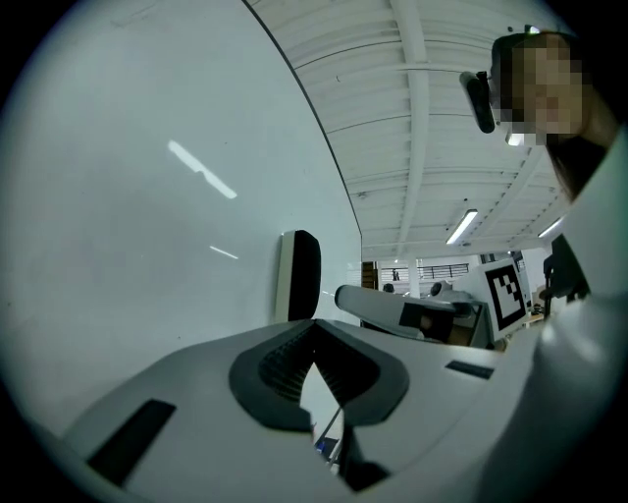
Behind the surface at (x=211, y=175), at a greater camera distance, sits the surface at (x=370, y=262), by 4.99 m.
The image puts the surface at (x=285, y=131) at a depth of 0.20 m.
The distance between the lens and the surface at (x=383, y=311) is 0.11 m.
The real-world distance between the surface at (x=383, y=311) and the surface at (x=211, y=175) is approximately 0.18 m.
